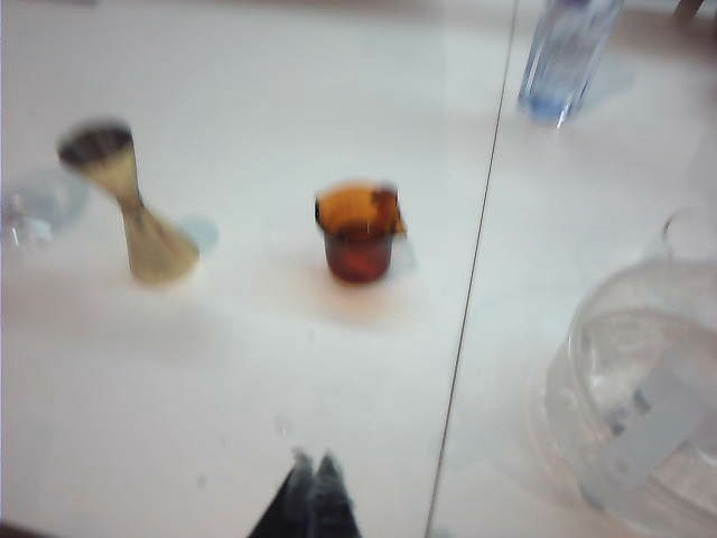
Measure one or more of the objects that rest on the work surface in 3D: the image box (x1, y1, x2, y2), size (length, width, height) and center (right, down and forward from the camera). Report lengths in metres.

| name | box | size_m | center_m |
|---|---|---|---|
| gold jigger | [58, 122, 198, 284] | [0.046, 0.039, 0.120] | [-0.151, -0.036, 0.351] |
| amber glass cup | [315, 183, 406, 284] | [0.058, 0.054, 0.061] | [0.001, -0.023, 0.376] |

